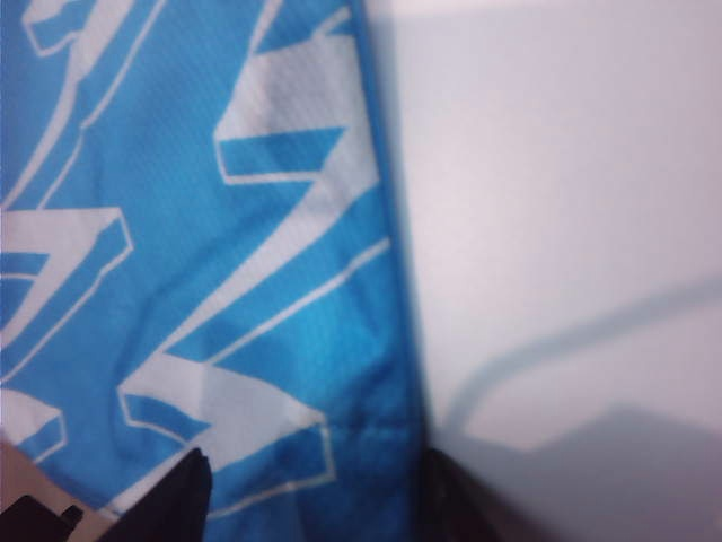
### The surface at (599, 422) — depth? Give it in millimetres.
It's 91 millimetres away.

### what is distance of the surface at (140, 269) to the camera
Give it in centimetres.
Maybe 15.3 centimetres.

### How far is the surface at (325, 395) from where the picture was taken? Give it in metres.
It's roughly 0.114 metres from the lens.

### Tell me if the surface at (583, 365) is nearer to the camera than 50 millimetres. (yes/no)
no

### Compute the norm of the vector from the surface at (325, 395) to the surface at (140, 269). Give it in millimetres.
Straight line: 76 millimetres.

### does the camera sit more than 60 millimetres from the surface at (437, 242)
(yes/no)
yes

